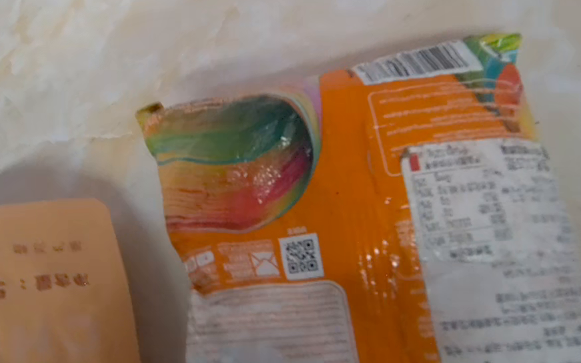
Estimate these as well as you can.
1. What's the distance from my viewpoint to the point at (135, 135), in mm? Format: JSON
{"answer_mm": 194}
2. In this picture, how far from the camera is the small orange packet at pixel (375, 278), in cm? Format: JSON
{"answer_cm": 13.1}
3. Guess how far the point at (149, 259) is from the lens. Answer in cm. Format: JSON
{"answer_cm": 17.8}
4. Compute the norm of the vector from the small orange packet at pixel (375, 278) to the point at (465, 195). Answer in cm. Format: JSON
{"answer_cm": 3.2}
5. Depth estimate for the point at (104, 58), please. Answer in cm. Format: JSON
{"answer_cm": 20.9}
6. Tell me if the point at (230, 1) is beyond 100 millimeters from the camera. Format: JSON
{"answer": true}
